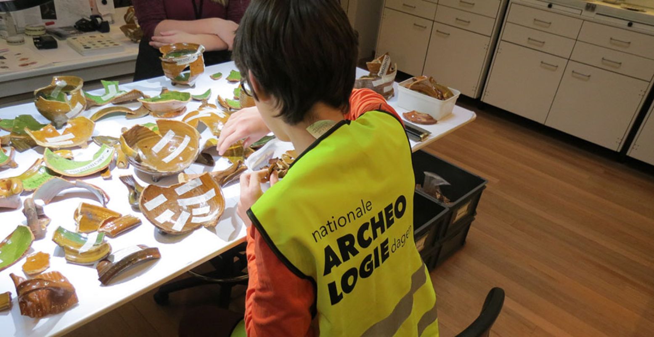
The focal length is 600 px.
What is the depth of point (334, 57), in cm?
120.3
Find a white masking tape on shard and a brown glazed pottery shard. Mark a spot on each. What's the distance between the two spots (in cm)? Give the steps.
White masking tape on shard: at (197, 199), depth ≈ 151.4 cm
Brown glazed pottery shard: at (184, 205), depth ≈ 149.0 cm
Difference across the image ≈ 3.3 cm
Depth difference = 151.4 - 149.0 = 2.4 cm
Total distance = sqrt(difference across the image^2 + depth difference^2) = sqrt(3.3^2 + 2.4^2) = 4.1 cm
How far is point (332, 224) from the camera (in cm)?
112.8
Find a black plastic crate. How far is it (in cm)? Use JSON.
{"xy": [454, 191], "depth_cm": 260.2}
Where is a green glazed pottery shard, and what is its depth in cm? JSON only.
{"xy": [80, 166], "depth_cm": 157.8}
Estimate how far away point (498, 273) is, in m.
2.547
